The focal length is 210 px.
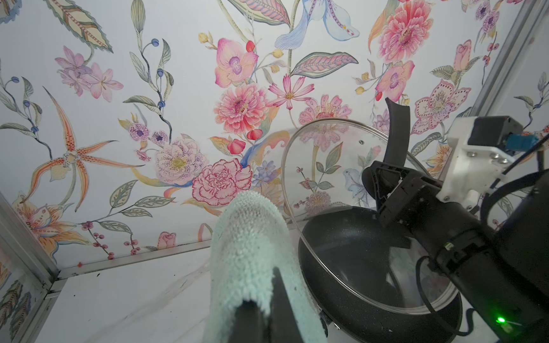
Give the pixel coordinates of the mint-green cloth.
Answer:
(247, 238)

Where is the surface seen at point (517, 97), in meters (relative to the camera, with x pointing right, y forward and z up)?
(0.640, 0.579, 0.184)

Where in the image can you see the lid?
[327, 171]

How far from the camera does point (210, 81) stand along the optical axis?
41.6 cm

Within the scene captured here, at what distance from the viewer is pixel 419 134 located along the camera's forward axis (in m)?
0.661

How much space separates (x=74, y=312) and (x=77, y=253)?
0.138 meters

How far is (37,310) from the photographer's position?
462mm

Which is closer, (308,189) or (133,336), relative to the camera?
(133,336)

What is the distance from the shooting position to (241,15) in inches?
14.73

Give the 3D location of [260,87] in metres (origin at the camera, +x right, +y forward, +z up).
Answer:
(-0.031, 0.453, 0.170)

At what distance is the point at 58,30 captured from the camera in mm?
311

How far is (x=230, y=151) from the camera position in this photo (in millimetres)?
511

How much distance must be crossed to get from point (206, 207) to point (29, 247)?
381 mm

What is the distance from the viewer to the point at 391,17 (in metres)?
0.456

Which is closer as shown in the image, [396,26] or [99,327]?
[99,327]

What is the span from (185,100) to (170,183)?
0.196 meters

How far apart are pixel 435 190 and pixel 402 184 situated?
3.2cm

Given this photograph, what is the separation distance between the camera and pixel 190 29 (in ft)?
1.185
